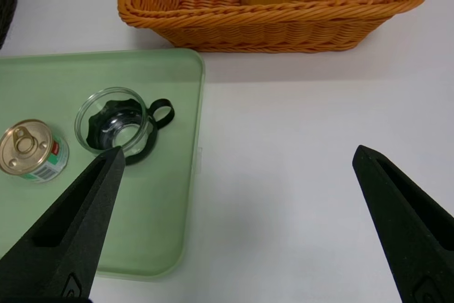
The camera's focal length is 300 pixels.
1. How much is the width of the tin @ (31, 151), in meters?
0.074 m
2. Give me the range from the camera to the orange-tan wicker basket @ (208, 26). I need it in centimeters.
Depth: 28.8 cm.
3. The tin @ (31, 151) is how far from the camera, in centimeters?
32.0 cm from the camera.
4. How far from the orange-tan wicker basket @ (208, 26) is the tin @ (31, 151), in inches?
Best guess: 8.9 in.
